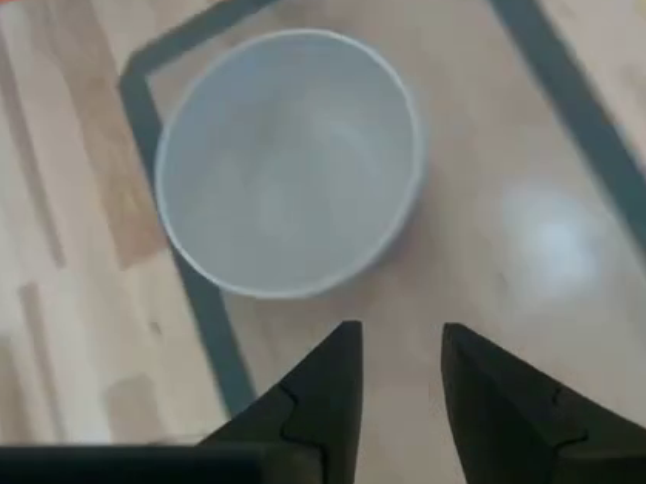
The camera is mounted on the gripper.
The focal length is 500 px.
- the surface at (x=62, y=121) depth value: 416 mm.
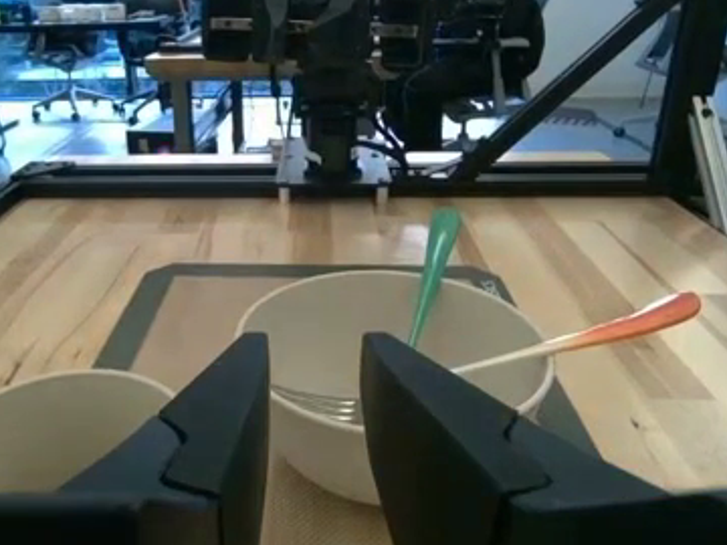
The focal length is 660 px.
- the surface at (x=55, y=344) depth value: 445 mm.
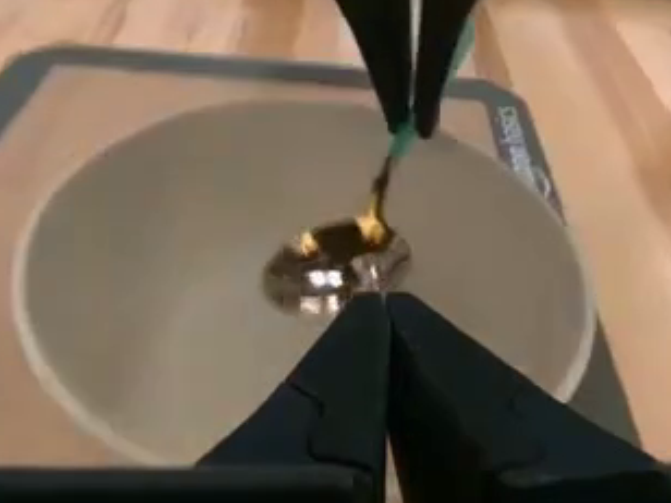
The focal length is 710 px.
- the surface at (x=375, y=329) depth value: 91 mm.
